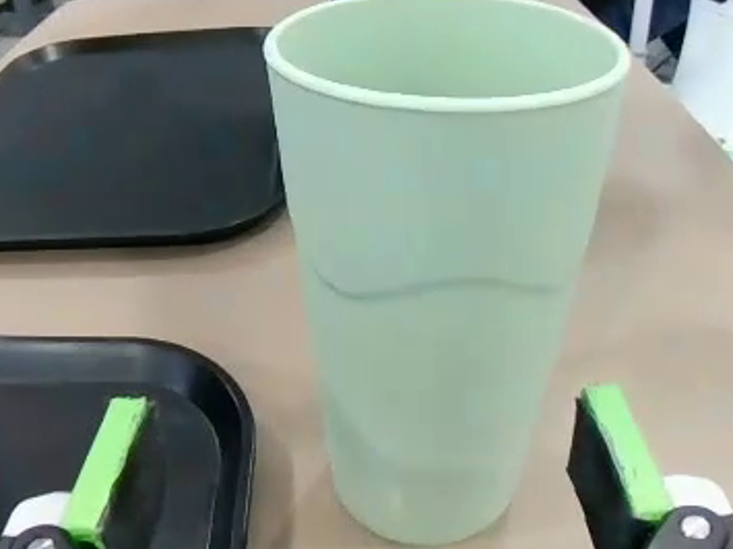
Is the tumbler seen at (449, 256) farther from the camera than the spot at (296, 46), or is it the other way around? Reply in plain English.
the spot at (296, 46)
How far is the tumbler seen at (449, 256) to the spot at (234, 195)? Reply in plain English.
Roughly 0.276 m.
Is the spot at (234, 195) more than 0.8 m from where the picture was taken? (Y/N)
N.
